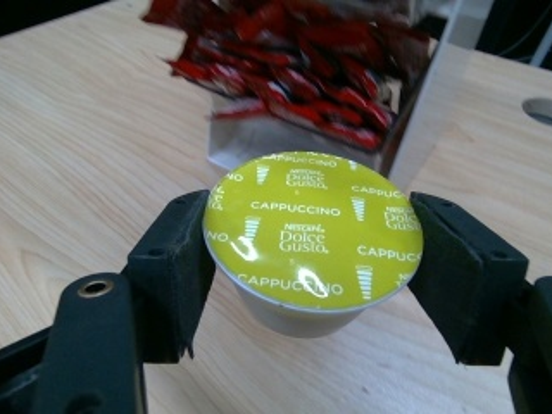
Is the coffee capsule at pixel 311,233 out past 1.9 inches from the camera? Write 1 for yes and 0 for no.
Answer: 1
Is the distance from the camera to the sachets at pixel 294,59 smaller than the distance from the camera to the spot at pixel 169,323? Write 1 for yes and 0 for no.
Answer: 0
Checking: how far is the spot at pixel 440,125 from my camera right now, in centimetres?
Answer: 28.3 centimetres
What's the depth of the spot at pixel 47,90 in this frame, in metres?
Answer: 0.356 metres
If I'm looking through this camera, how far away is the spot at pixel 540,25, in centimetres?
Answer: 155.7 centimetres
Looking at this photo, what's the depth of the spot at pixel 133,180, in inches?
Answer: 10.8 inches
